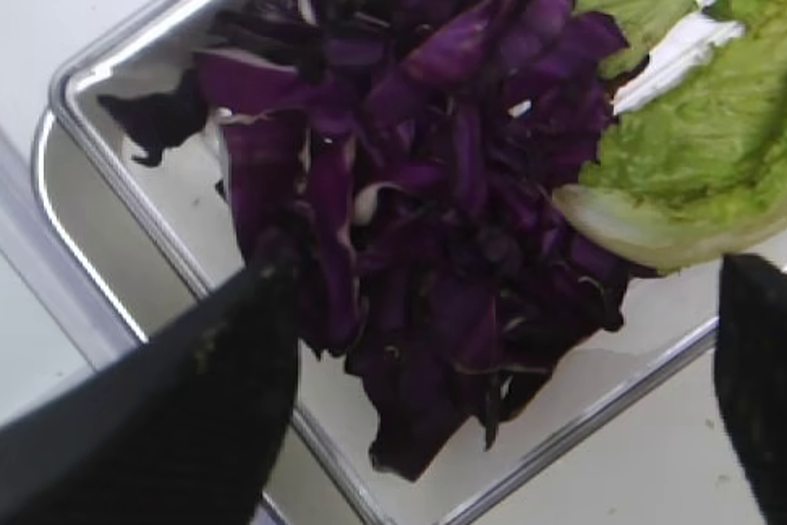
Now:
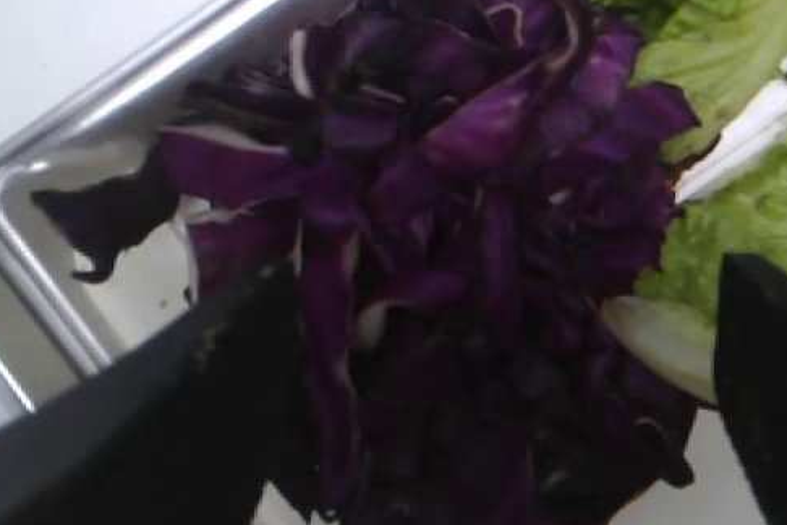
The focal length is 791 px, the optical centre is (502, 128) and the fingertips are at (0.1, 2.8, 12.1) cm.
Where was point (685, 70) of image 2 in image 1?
[616, 2]
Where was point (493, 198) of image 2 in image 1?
[462, 107]
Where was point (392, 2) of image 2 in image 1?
out of view
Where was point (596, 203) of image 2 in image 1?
[548, 114]
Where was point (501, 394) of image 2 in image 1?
[469, 256]
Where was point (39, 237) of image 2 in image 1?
[105, 128]
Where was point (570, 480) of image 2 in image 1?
[527, 325]
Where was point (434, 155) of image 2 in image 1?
[414, 71]
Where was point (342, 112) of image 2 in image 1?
[340, 36]
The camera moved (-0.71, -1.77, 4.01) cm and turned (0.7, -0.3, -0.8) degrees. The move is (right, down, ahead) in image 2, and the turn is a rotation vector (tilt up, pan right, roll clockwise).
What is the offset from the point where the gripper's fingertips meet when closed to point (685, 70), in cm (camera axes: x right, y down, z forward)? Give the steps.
Same point in image 1: (616, 2)
Lens distortion: small
Without the rotation = (616, 2) rotated by (-0.7, 0.3, 0.8) degrees = (622, 13)
Shift in x = 622 - 685 = -63 px
Pixels from centre = 622 - 502 = 120 px
Depth = (focal length * move right - pixels from centre * move ahead) / shift = (791 * (-0.71) - 120 * 4.01) / (-63) = (-561.61 - 481.2) / (-63) = -1042.81 / (-63) = 16.6 cm
Right of the camera = (x - centre x) * depth / focal length = (685 - 502) * 16.6 / 791 = 3.8 cm
Down from the camera = (y - centre y) * depth / focal length = (70 - 128) * 16.6 / 791 = -1.2 cm
Offset = (right, down, depth) - fingertips = (3.8, -1.2, 16.6) - (0.1, 2.8, 12.1) = (3.7, -4.0, 4.5) cm
Would the fingertips close on that exact spot? no
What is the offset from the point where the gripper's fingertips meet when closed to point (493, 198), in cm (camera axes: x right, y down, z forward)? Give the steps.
Same point in image 1: (462, 107)
Lens distortion: small
Without the rotation = (462, 107) rotated by (-0.7, 0.3, 0.8) degrees = (466, 116)
Shift in y = 116 - 198 = -82 px
Pixels from centre = 116 - 128 = -12 px
Depth = (focal length * move down - pixels from centre * move ahead) / shift = (791 * (-1.77) - (-12) * 4.01) / (-82) = (-1400.07 - (-48.12)) / (-82) = -1351.95 / (-82) = 16.5 cm
Right of the camera = (x - centre x) * depth / focal length = (493 - 502) * 16.5 / 791 = -0.2 cm
Down from the camera = (y - centre y) * depth / focal length = (198 - 128) * 16.5 / 791 = 1.5 cm
Offset = (right, down, depth) - fingertips = (-0.2, 1.5, 16.5) - (0.1, 2.8, 12.1) = (-0.3, -1.3, 4.4) cm
Would the fingertips close on that exact spot? no
